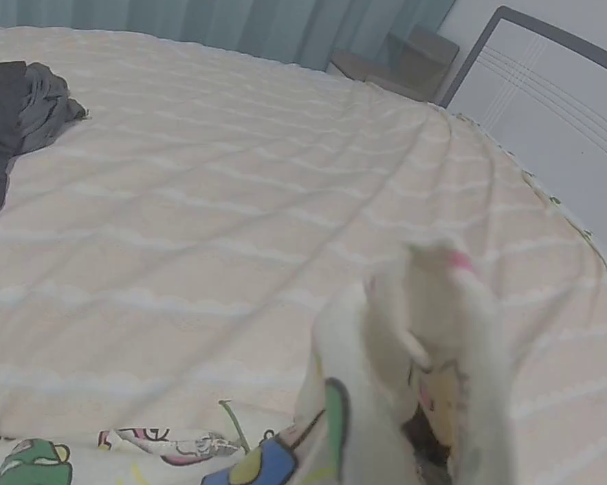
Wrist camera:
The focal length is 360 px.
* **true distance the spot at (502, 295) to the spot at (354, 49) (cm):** 138.3
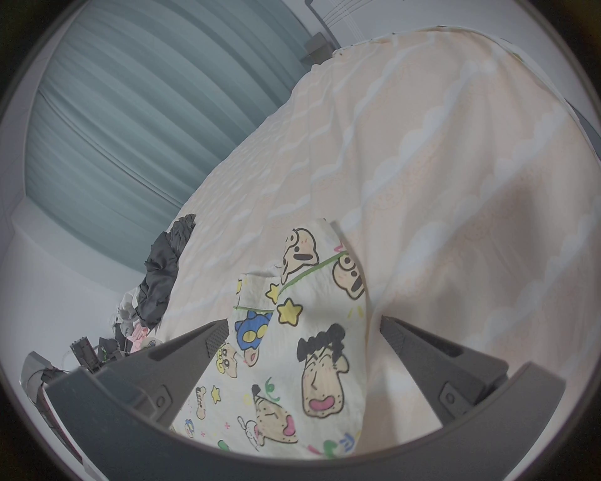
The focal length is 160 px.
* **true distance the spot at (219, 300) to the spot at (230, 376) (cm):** 11.1
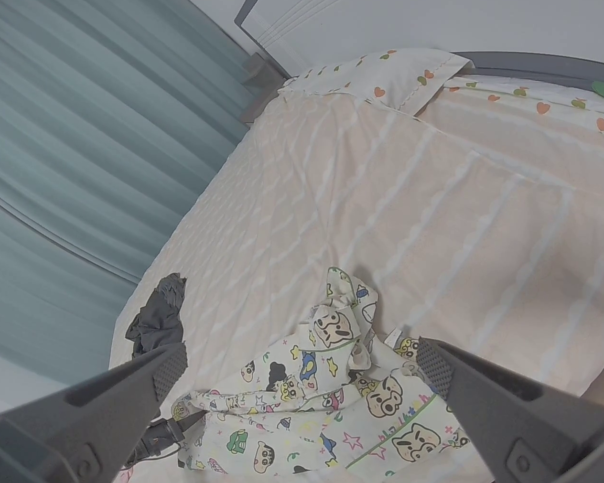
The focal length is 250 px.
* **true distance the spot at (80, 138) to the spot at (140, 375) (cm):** 174.9
